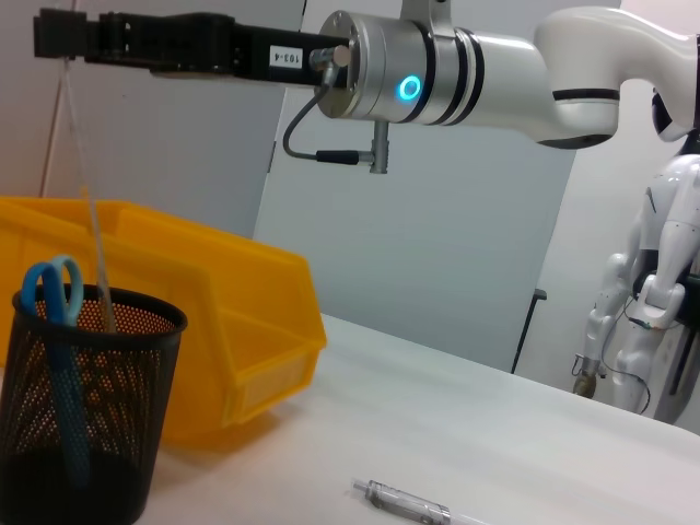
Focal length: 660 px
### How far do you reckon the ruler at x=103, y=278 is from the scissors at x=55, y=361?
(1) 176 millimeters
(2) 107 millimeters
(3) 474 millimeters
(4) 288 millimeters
2

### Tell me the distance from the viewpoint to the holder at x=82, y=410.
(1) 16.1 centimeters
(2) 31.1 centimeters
2

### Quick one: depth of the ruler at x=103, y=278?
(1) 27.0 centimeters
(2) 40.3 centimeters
2

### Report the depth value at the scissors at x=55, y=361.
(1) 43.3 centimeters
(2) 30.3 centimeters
2

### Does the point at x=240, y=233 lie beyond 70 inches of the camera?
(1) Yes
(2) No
2

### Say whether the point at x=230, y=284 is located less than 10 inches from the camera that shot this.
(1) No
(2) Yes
1

